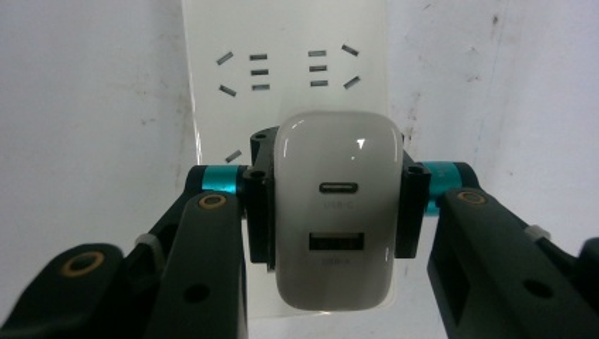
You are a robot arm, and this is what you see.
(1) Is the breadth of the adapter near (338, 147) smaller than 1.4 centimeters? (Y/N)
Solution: N
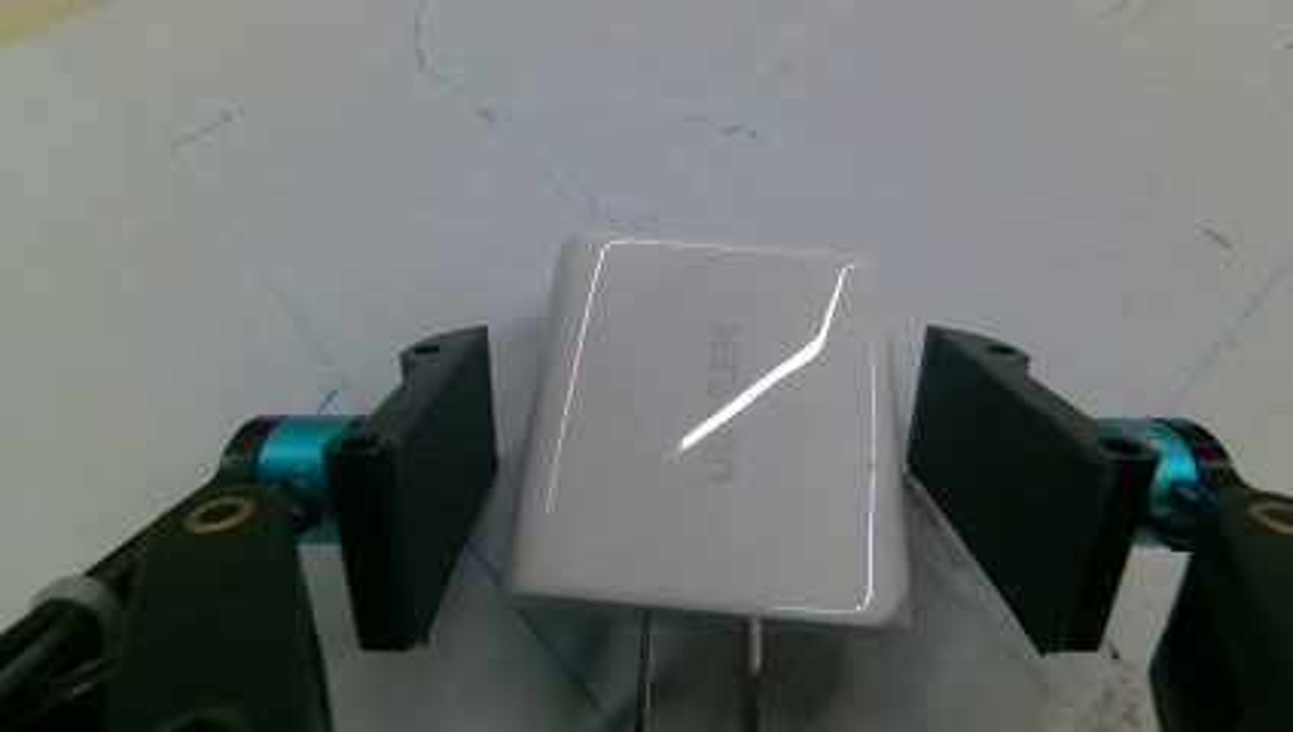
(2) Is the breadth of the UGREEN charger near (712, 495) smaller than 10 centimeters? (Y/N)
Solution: Y
